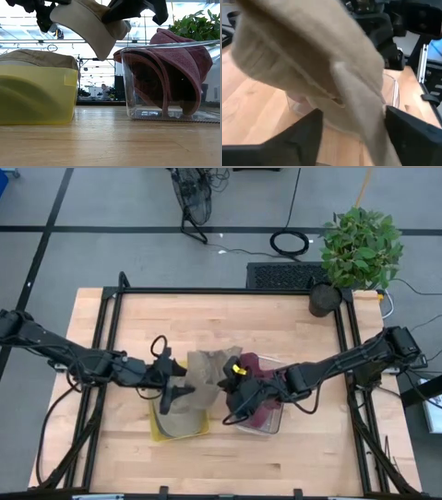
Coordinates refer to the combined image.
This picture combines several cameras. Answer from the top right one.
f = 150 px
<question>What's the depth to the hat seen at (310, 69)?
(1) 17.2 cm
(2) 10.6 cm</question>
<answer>(2)</answer>
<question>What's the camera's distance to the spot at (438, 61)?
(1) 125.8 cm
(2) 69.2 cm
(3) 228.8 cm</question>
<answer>(2)</answer>
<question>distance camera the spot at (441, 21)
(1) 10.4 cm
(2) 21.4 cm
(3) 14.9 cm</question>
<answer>(3)</answer>
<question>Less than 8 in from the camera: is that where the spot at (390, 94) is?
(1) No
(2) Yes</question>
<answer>(1)</answer>
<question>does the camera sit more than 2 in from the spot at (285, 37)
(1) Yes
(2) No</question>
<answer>(1)</answer>
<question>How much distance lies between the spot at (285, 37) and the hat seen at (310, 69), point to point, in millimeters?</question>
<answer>26 mm</answer>
